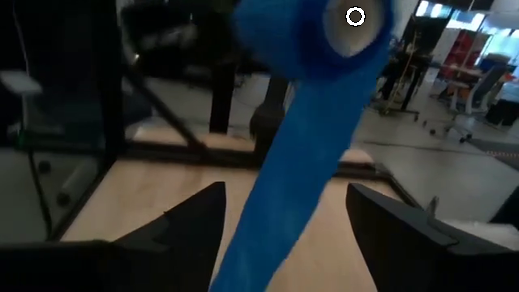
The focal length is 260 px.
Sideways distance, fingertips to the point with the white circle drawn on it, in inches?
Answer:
right by 0.9 inches
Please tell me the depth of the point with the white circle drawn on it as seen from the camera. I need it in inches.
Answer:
3.6 inches
